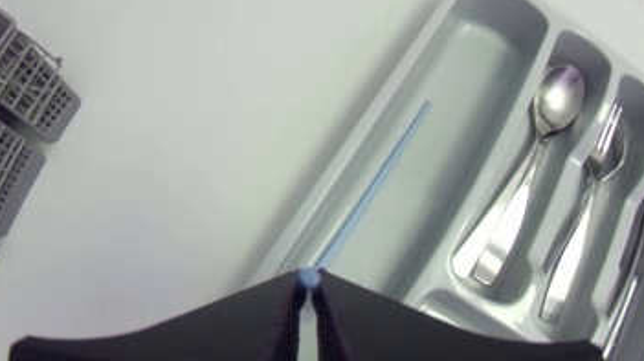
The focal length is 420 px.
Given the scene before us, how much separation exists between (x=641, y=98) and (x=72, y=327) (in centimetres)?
50.0

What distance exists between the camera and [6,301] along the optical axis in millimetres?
273

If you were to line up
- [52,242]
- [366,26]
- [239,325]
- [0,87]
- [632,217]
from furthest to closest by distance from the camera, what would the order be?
[366,26], [52,242], [632,217], [0,87], [239,325]

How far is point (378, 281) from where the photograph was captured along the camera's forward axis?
0.28 metres

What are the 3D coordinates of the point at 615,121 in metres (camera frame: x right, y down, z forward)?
(0.253, -0.049, 0.293)

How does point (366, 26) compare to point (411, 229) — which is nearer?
point (411, 229)

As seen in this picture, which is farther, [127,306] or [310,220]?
[127,306]

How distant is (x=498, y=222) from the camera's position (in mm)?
286

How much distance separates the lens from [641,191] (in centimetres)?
26.2

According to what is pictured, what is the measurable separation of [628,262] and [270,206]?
0.30 m

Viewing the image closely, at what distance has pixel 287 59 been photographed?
33.6cm

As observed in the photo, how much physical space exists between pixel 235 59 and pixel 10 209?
234 mm

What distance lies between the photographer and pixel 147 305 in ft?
0.91

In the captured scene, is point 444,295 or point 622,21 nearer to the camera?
point 444,295

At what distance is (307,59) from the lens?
13.22 inches

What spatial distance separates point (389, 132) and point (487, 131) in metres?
0.08

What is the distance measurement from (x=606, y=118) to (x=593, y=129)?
0.048ft

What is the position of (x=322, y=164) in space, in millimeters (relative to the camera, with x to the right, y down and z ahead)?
(0, -12, 308)

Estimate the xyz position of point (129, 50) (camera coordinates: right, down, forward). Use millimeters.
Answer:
(-178, -120, 345)

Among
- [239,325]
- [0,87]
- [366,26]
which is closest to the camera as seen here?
[239,325]

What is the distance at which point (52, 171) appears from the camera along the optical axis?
1.013ft

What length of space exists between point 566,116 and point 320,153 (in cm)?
20.5

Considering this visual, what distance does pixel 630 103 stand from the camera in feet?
0.93
